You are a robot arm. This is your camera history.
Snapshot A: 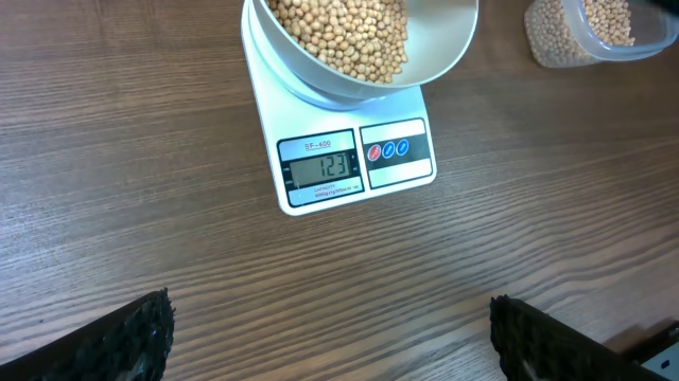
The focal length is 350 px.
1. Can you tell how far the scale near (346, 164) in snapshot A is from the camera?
0.29 metres
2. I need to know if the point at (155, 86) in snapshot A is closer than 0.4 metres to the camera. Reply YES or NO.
YES
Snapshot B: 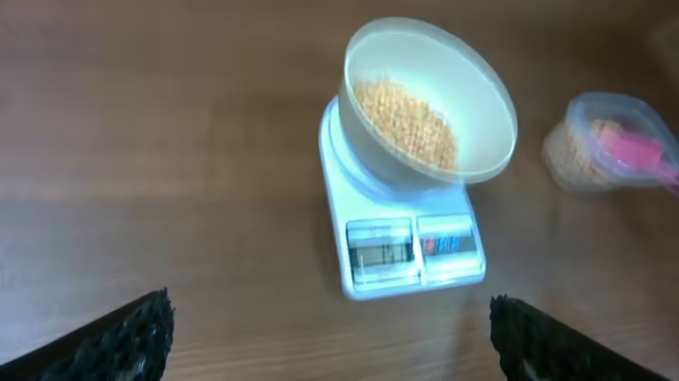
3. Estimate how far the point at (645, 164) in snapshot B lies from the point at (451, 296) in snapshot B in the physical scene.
0.32 metres
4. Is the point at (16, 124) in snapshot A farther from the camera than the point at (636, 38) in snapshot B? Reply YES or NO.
NO
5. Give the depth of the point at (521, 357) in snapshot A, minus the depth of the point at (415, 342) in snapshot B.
-0.21 metres
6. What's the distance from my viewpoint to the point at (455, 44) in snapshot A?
0.25 metres
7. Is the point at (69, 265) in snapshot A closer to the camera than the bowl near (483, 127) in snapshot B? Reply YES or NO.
YES
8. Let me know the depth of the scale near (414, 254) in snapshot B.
0.32 metres
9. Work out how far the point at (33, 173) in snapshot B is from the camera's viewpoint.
0.26 metres
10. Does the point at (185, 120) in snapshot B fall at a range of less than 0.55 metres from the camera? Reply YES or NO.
YES
